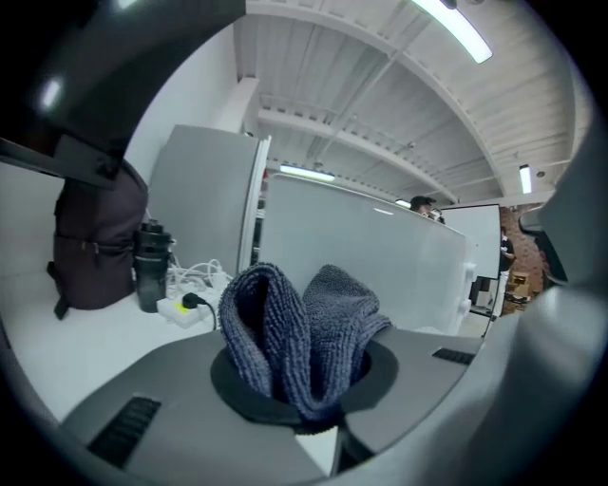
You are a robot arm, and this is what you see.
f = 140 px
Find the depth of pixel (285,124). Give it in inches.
72.8 in.
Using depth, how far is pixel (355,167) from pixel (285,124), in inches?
79.1 in.
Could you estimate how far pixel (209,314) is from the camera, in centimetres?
28.5 cm.
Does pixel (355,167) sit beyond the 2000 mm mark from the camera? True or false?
True.
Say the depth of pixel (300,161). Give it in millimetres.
3240 mm.
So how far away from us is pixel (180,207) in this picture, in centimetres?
55.7 cm.
